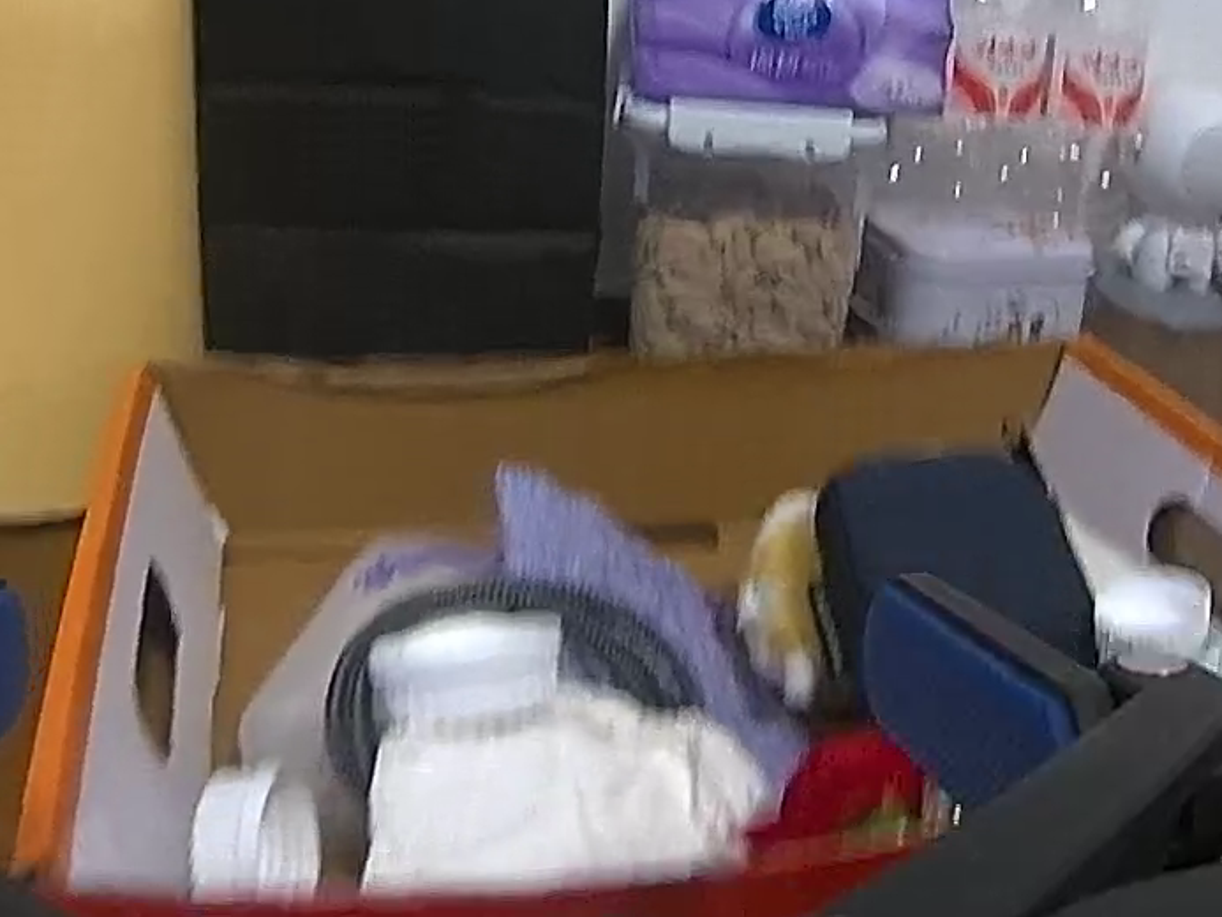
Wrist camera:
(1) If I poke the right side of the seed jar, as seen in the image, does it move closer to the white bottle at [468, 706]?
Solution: yes
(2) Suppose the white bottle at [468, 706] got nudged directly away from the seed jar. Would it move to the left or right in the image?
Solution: left
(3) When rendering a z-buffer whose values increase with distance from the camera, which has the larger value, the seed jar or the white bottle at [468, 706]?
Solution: the seed jar
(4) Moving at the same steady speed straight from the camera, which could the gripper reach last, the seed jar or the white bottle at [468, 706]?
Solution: the seed jar
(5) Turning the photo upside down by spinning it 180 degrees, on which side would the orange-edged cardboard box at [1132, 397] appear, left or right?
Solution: left
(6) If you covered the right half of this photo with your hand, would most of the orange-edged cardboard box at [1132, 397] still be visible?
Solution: no
